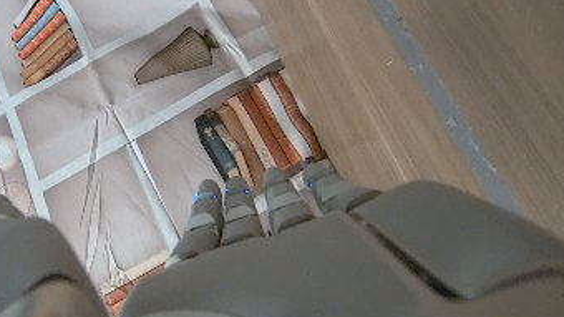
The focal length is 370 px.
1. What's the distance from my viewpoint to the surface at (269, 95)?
54 centimetres.
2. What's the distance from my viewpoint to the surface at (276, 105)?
54 centimetres.
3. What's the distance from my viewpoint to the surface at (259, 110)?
53 centimetres.
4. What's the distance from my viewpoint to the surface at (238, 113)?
52 centimetres.
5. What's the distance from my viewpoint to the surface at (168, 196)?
48 centimetres.
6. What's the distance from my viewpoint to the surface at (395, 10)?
27 centimetres.
